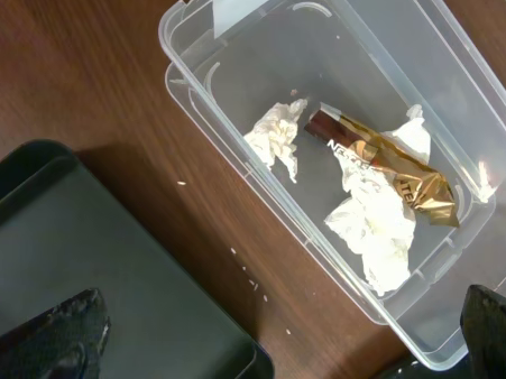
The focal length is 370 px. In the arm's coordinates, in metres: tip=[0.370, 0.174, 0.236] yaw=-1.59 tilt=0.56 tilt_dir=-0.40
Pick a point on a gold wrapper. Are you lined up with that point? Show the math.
Gold wrapper: at (420, 183)
Where the gripper would land: (226, 229)
Gap right in the picture ≈ 0.168 m
Gap up in the picture ≈ 0.044 m
Picture right, in the arm's axes = (cos(yaw), sin(yaw)) = (cos(-1.59), sin(-1.59)) = (-0.019, -1.000)
Picture up, in the arm's axes = (-sin(yaw), cos(yaw)) = (1.000, -0.019)
Move = gap right × picture right + gap up × picture up = 0.168 × (-0.019, -1.000) + 0.044 × (1.000, -0.019) = (0.041, -0.169) m
Goal = tip + move = (0.370, 0.174) + (0.041, -0.169) = (0.411, 0.005) m
Distance to move = √(0.041² + (-0.169)²) = 0.174 m
Lined up (within 0.02 m)? 0.174 ≥ 0.02, so no
